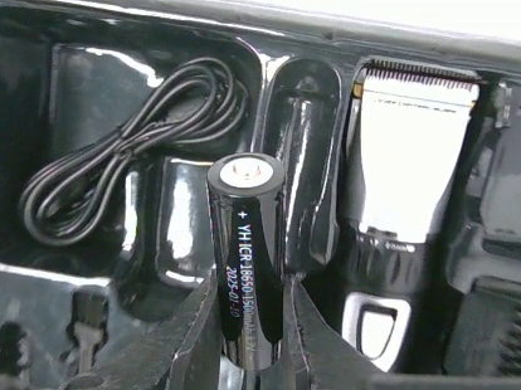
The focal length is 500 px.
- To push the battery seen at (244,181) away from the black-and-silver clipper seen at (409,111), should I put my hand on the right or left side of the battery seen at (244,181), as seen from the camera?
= right
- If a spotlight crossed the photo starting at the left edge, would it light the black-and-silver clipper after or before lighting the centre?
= after
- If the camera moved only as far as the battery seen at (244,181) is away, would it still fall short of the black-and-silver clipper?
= yes
